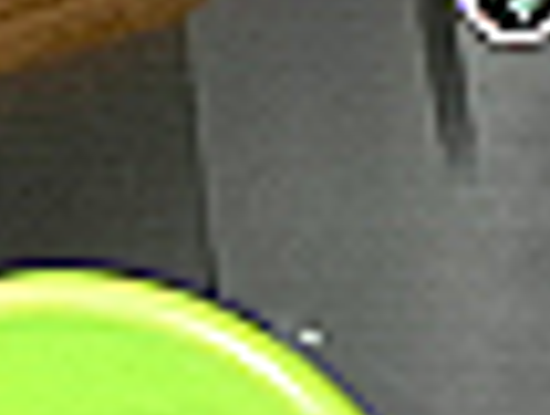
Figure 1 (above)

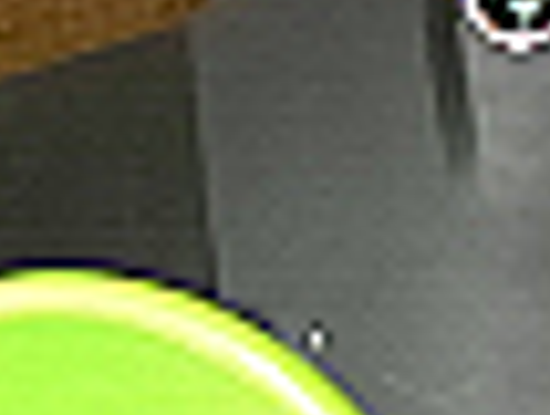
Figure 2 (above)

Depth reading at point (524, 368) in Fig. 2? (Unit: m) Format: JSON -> {"answer_m": 0.406}
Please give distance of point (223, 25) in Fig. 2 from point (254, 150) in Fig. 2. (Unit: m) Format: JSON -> {"answer_m": 0.073}
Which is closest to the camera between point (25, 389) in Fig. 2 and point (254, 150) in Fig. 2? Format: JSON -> {"answer": "point (25, 389) in Fig. 2"}
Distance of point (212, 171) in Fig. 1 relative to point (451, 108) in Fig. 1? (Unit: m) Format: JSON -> {"answer_m": 0.125}
